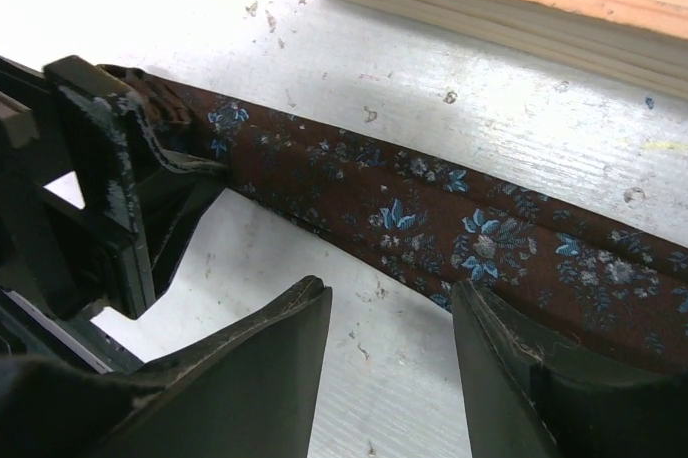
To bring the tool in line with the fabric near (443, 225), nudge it right.
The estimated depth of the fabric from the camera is 6.6 inches.
